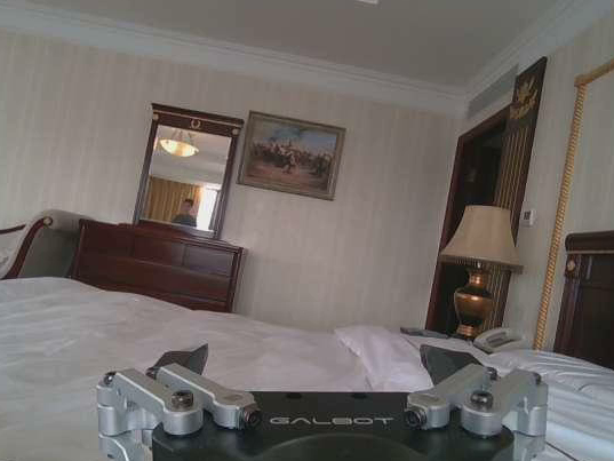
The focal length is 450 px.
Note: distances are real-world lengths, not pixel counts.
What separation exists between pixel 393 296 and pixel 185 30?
271.7cm

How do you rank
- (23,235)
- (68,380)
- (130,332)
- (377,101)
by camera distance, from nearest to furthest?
(68,380), (130,332), (23,235), (377,101)

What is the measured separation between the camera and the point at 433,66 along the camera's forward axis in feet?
11.508

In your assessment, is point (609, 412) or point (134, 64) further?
point (134, 64)

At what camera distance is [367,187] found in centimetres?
375.3

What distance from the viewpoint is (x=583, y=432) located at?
65.3 cm

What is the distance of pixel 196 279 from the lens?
123.53 inches

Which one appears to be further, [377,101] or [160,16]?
[377,101]

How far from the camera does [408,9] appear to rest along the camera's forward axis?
2842mm

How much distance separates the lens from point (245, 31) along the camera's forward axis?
343.7 centimetres

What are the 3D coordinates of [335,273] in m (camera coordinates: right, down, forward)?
(0.233, 0.360, 3.690)

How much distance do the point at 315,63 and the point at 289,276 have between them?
176.1 centimetres

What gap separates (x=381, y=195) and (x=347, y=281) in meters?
0.776

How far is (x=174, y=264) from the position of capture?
3.135 m

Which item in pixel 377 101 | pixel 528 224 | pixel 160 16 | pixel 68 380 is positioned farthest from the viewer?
pixel 377 101

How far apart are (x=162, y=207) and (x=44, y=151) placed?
1071 mm

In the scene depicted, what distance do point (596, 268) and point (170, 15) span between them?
319.8 cm

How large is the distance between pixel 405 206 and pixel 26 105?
3.198 m

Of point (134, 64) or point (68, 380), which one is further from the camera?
point (134, 64)

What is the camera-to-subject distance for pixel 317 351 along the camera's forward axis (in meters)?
1.193

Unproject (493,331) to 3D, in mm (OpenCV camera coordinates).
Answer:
(886, 480, 2127)

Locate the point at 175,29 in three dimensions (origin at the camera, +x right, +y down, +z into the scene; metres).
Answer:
(-1.043, -1.595, 3.574)

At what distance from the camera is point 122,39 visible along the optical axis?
366.2cm
